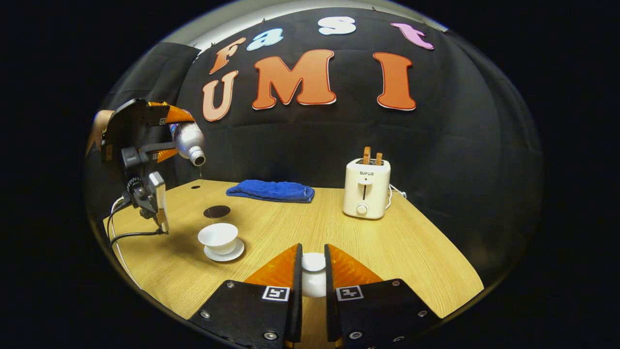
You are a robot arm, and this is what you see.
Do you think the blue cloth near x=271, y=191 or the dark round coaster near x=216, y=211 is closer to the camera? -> dark round coaster
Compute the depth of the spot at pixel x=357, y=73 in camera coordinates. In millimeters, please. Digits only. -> 426
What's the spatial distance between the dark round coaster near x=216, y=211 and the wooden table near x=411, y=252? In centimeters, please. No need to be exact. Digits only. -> 56
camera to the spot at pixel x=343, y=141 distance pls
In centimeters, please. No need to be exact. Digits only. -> 56
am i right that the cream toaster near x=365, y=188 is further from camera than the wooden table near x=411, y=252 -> yes
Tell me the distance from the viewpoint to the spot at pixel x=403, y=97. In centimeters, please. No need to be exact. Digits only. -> 41
